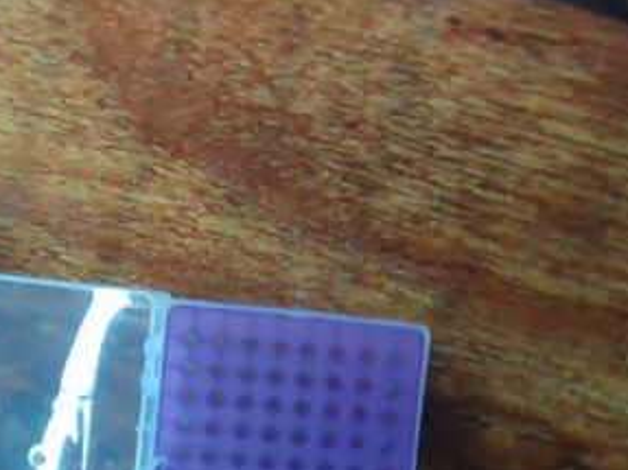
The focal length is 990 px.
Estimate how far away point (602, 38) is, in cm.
34.0
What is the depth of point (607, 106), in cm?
34.1
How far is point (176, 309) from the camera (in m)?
0.301
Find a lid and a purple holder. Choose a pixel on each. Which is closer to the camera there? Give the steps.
Lid: pixel (12, 455), depth: about 35.0 cm
Purple holder: pixel (289, 383), depth: about 30.3 cm
Depths: 30.3 < 35.0
Answer: purple holder
